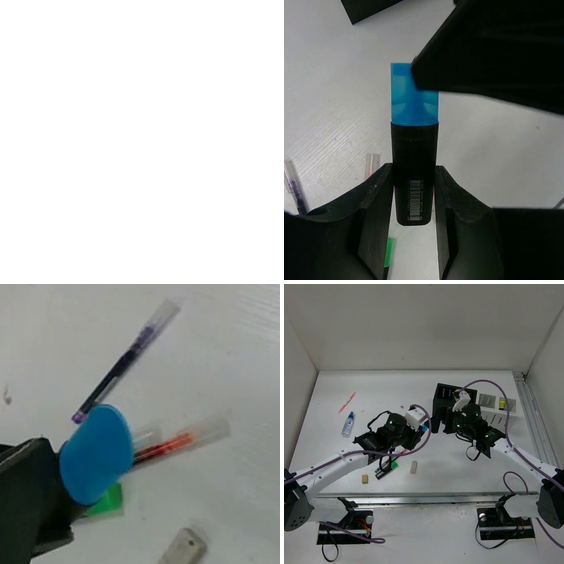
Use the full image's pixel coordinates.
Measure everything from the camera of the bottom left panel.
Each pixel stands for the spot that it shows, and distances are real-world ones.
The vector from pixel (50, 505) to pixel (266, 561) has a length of 0.186m.
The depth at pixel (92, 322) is 0.464m.
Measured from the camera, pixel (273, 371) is 0.342m away.
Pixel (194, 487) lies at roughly 0.366m from the camera.
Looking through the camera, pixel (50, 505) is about 0.194m away.
